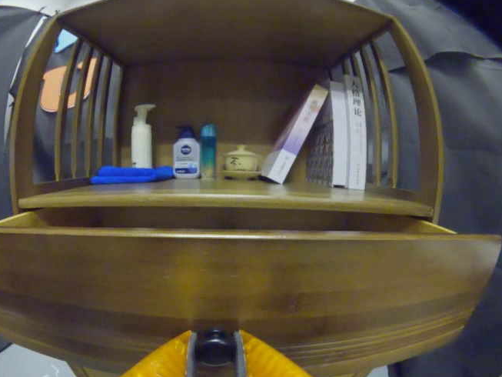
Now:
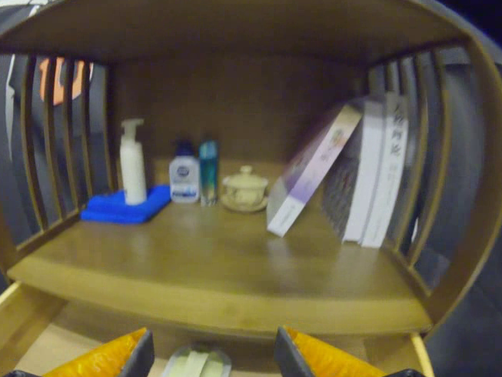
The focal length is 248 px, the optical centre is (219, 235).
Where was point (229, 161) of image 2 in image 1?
[225, 144]
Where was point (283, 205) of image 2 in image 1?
[278, 158]
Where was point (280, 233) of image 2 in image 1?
[278, 180]
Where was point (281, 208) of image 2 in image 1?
[277, 160]
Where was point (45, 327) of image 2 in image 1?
hidden
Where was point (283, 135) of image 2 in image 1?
[266, 125]
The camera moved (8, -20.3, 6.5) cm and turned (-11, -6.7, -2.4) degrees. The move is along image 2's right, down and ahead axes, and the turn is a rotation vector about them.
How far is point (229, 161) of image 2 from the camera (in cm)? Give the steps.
In image 1: (225, 144)
Lens distortion: too large to triangulate
Depth by eye ≈ 46.4 cm
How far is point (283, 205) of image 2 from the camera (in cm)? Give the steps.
In image 1: (278, 158)
Lens distortion: too large to triangulate
Depth by eye ≈ 33.4 cm
